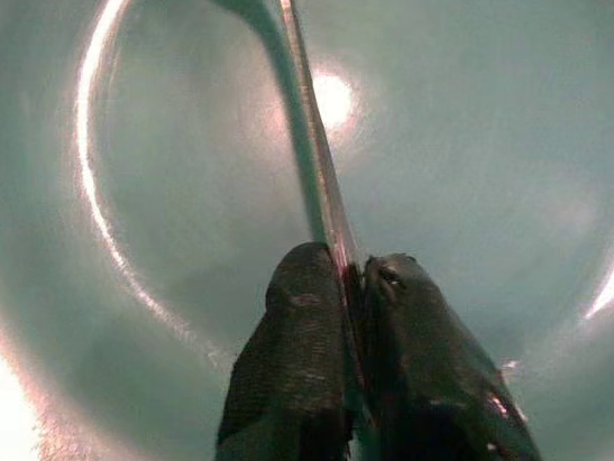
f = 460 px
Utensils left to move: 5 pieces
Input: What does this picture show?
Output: Two dark gripper fingers hold a thin metal rod or utensil handle over a shiny teal surface that looks like the inside of a bowl or dish.
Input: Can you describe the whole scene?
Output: A pair of black gripper fingers comes up from the bottom of the view, pinching a thin, shiny metal piece that runs up to the top edge. Behind it is a glossy blue-green, rounded surface, like the inside of a bowl or plate, with bright light reflections and a dark shadow of the metal piece.
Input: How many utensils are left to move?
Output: 5 pieces
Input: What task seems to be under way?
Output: The gripper seems to be picking up or placing a thin metal utensil in a teal dish.
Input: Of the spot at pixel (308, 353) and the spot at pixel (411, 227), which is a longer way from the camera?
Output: the spot at pixel (411, 227)
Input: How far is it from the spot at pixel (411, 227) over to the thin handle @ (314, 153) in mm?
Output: 30 mm
